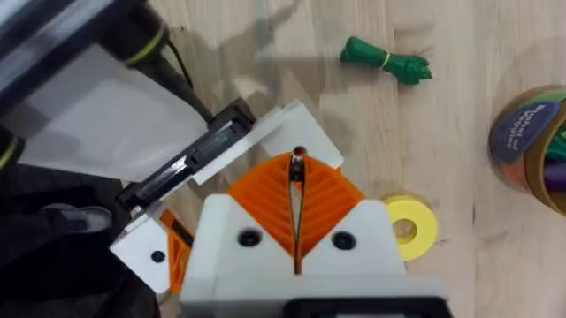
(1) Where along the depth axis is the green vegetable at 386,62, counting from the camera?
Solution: 35.8 centimeters
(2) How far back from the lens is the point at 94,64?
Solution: 11.6 centimeters
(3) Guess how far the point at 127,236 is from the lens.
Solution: 23.0 centimeters
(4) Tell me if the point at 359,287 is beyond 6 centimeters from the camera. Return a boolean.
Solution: True
